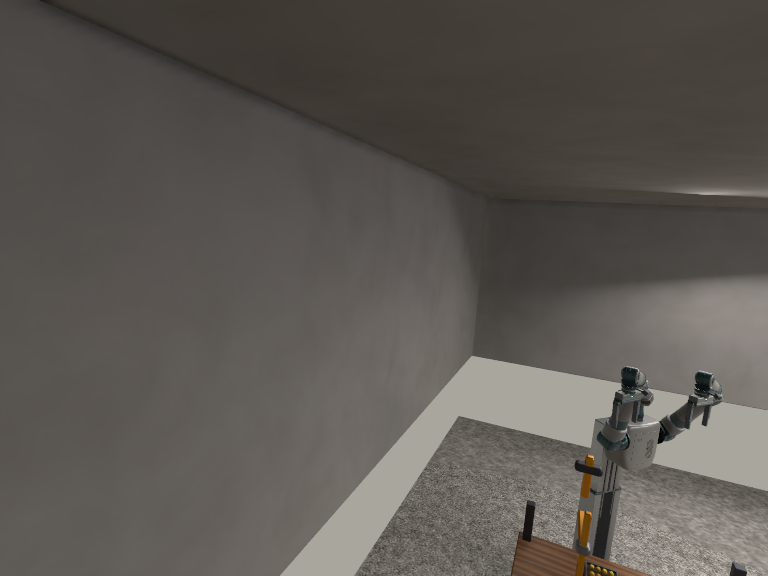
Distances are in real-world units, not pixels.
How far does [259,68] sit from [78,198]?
0.495 metres

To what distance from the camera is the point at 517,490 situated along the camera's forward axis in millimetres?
4356

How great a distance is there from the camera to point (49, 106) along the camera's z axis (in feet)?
2.552

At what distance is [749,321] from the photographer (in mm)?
3860

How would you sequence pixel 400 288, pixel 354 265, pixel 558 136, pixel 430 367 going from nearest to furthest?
pixel 558 136 → pixel 354 265 → pixel 400 288 → pixel 430 367

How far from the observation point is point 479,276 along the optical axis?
4625mm

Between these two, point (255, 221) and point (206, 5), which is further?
point (255, 221)

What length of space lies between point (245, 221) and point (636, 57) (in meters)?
1.035

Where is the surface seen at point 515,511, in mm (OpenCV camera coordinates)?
(1242, 2111, 4027)

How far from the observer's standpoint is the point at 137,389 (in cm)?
101.1

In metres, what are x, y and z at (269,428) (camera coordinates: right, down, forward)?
(-0.404, 0.495, 1.503)

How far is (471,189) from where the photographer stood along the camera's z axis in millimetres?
3771

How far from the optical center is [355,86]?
1106mm

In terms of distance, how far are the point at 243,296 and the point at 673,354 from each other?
4339mm

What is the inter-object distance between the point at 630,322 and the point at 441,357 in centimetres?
210.6

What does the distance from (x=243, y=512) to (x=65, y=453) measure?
0.711 metres

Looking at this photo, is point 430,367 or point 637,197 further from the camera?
point 637,197

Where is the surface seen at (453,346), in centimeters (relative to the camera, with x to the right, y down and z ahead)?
(63.7, 53.6, 390.8)

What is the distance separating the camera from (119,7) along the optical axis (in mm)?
752

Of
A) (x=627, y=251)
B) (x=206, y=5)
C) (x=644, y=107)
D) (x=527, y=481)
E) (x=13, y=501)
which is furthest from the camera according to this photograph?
(x=527, y=481)

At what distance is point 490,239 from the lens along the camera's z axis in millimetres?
4719

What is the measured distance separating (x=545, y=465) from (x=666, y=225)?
9.403 feet

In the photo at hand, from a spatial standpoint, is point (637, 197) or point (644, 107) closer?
point (644, 107)
